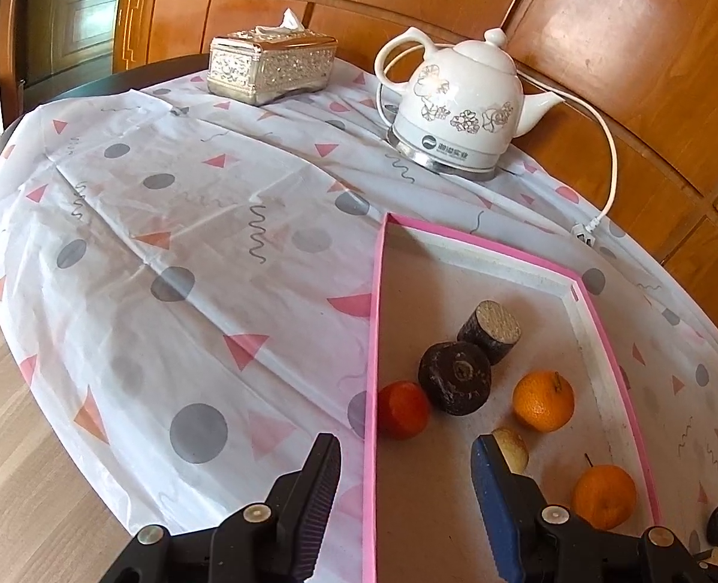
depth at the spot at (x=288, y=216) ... 29.0 centimeters
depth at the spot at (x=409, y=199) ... 34.2 centimeters
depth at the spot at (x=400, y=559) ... 13.3 centimeters
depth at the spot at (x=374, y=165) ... 37.4 centimeters
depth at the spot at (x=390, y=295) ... 24.9 centimeters
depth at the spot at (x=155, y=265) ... 22.2 centimeters
